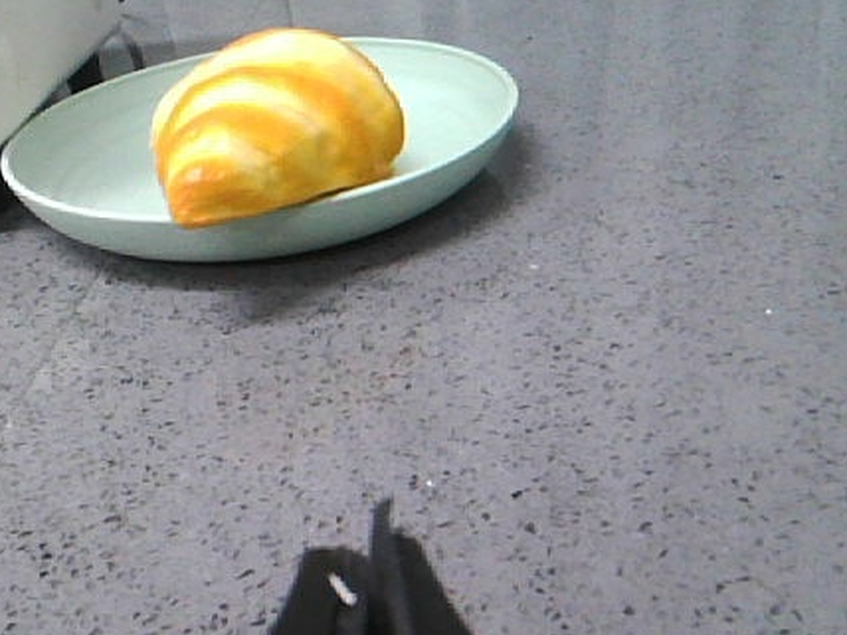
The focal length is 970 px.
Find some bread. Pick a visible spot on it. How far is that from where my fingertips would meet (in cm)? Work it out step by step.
Where the fingertips would meet: pixel (371, 620), depth ≈ 11.7 cm
Bread: pixel (276, 119), depth ≈ 28.2 cm
Ahead = object depth - fingertip depth = 28.2 - 11.7 = 16.5 cm
Right of the fingertips ≈ -2.3 cm
Down from the fingertips ≈ -9.9 cm
Straight-line distance = √(ahead² + right² + down²) = √(16.5² + (-2.3)² + (-9.9)²) = 19.4 cm
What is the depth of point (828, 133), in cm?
37.0
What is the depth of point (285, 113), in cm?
28.4
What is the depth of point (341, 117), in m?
0.296
